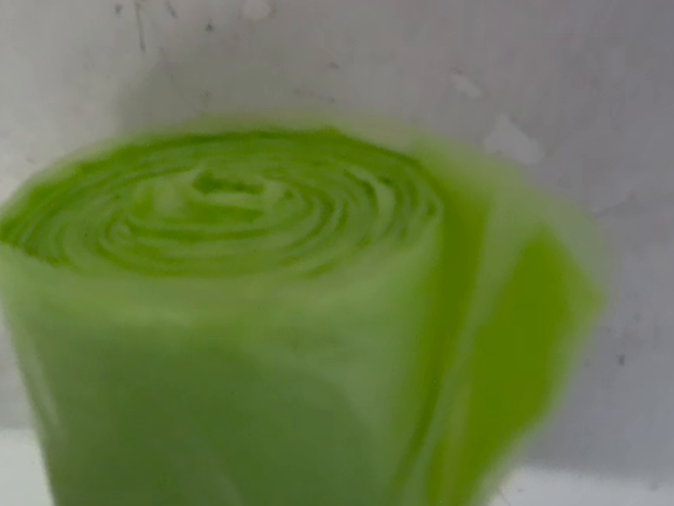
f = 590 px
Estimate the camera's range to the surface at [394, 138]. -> 9.5 cm
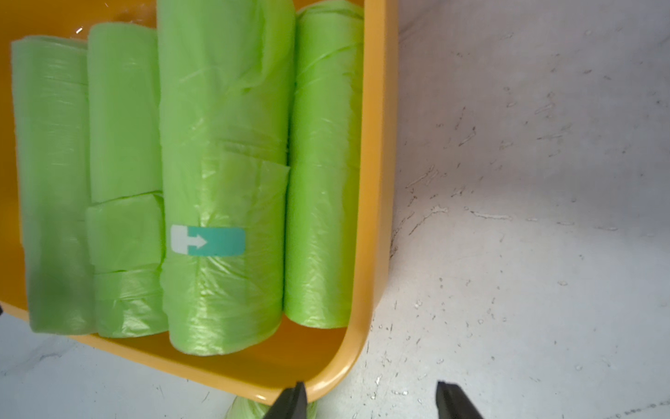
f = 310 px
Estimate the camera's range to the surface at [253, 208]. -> 12.7 cm
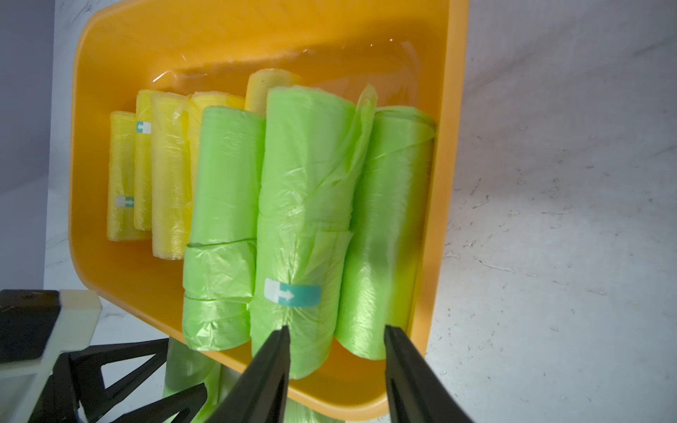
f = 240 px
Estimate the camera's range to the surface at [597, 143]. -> 14.0 cm
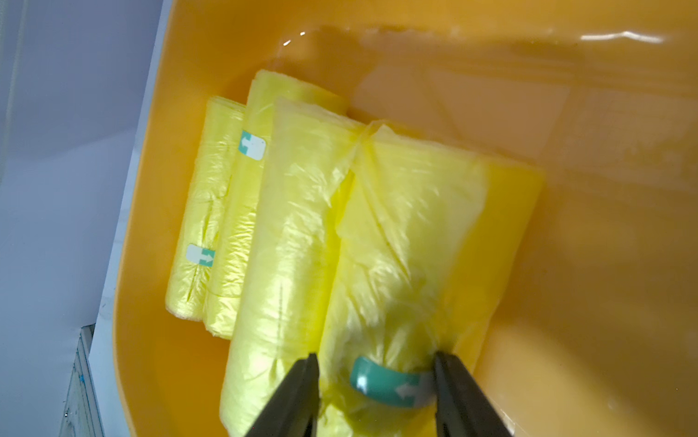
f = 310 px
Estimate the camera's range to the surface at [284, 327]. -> 12.4 cm
